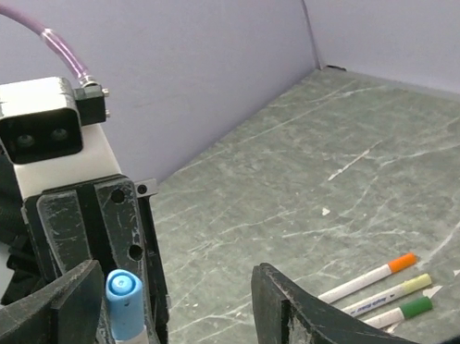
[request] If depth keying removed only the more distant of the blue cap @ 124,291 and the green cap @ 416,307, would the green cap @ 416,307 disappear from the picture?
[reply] yes
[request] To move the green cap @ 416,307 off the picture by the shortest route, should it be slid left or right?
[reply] right
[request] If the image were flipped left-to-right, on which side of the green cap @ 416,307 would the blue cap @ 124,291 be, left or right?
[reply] right
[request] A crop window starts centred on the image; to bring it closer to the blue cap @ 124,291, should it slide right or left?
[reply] left
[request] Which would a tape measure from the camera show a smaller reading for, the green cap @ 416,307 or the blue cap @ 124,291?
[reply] the blue cap
